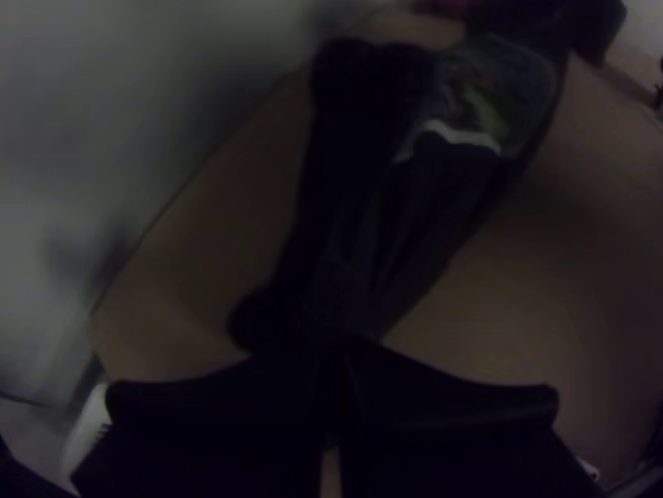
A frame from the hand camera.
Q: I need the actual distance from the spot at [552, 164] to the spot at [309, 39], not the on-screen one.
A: They're about 60.3 cm apart.
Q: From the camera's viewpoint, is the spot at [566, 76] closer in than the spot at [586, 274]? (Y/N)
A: N
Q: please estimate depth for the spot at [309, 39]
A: Roughly 65.9 cm.
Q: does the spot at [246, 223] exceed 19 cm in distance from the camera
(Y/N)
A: Y
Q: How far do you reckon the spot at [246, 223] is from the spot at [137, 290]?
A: Around 21.4 cm, point to point.
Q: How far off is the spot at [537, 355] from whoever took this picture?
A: Its depth is about 27.3 cm.
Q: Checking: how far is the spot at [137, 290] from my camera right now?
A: It's 44.4 cm away.
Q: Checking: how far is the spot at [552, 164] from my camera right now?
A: 35.3 cm or so.
